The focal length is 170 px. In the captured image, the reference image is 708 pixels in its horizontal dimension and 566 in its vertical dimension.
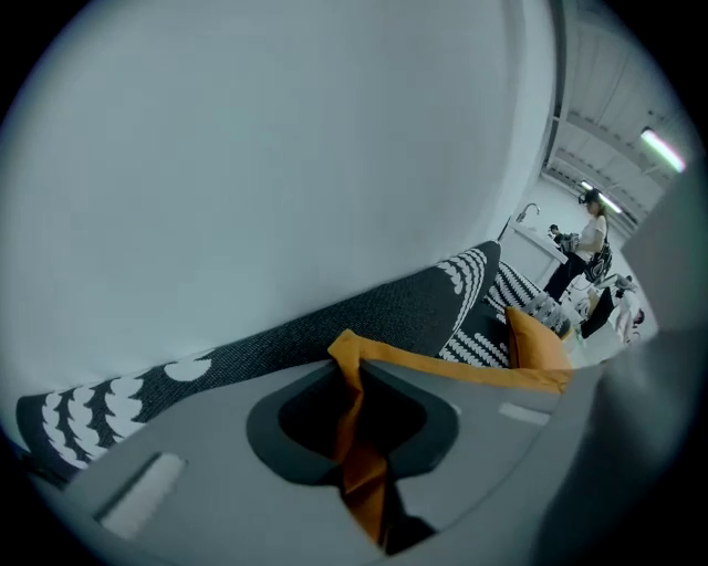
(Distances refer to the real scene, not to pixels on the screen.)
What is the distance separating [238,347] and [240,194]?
0.123 m

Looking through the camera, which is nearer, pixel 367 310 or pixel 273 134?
pixel 273 134

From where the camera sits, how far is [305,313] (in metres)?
0.167

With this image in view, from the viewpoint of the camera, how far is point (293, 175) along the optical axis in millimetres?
91

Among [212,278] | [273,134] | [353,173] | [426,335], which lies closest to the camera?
[273,134]

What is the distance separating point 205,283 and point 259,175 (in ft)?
0.253

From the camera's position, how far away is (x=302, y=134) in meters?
0.079

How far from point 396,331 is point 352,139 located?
0.212 m

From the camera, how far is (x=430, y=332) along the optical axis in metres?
0.262

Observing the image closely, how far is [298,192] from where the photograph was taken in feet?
0.327

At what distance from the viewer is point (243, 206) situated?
0.083m

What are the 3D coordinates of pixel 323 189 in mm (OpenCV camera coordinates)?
(-22, -66, 110)

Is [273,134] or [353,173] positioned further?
[353,173]

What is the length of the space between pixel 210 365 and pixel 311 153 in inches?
7.02

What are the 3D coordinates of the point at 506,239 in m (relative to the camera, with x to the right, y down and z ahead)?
(1.128, -0.316, 0.968)

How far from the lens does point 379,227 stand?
17.0cm

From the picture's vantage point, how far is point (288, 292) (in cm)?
14.0

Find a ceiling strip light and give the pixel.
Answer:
[662, 147]
